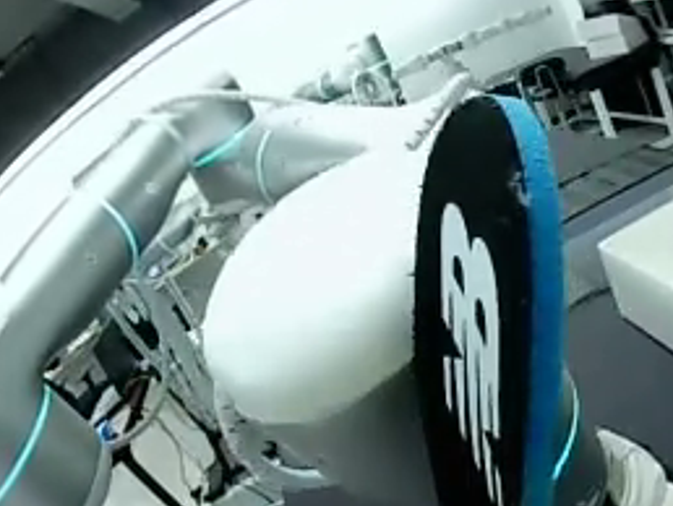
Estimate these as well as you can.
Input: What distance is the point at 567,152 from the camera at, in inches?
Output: 68.8 inches
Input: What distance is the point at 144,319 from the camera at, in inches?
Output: 88.0 inches
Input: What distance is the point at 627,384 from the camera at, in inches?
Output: 26.5 inches
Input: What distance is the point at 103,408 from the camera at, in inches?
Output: 88.3 inches
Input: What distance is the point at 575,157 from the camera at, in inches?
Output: 65.2 inches
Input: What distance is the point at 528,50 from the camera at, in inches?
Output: 179.3 inches
